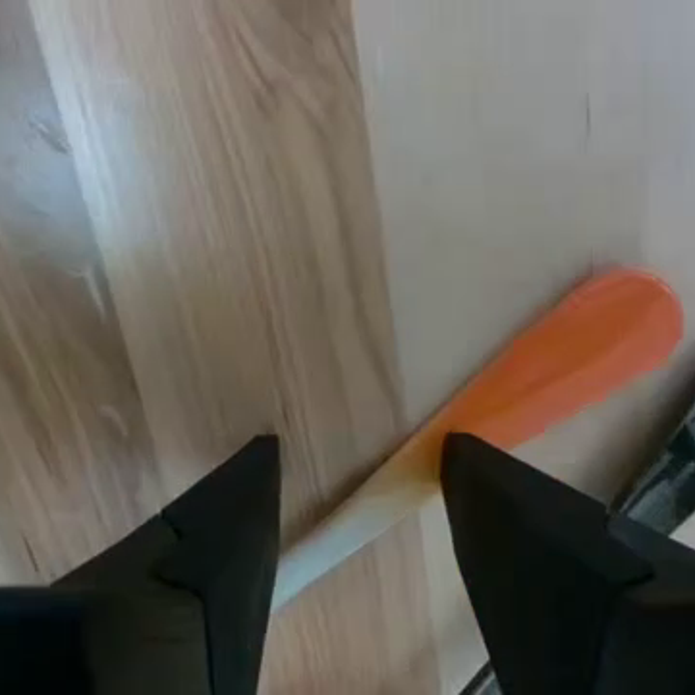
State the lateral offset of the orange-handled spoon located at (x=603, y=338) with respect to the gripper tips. 39 millimetres to the right
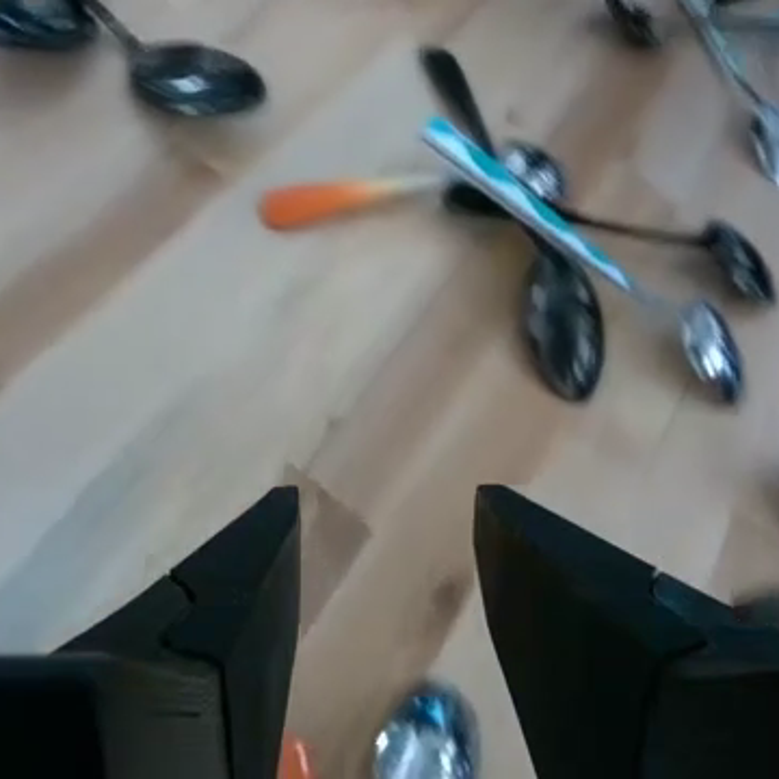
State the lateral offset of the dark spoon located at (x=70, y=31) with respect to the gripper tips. 113 millimetres to the left
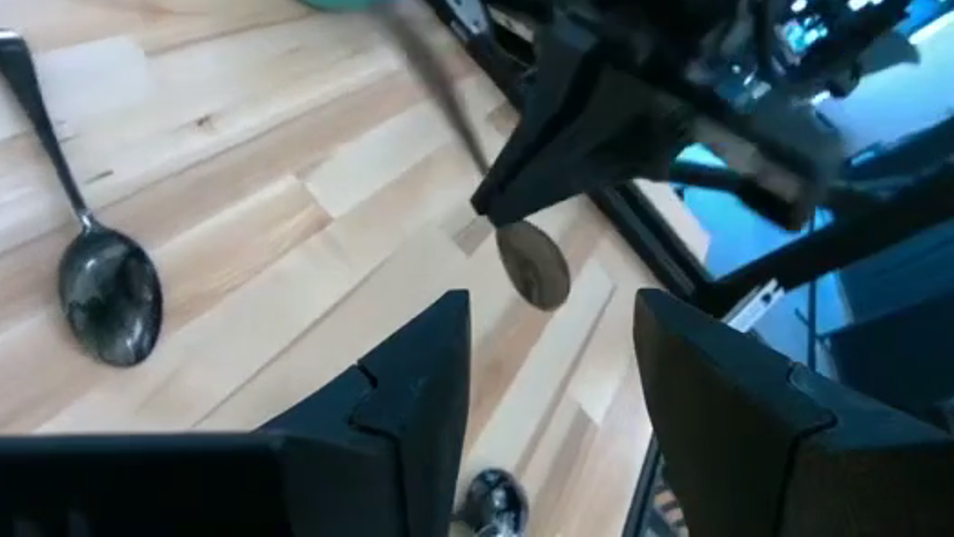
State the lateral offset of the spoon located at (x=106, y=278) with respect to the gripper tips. 204 millimetres to the left
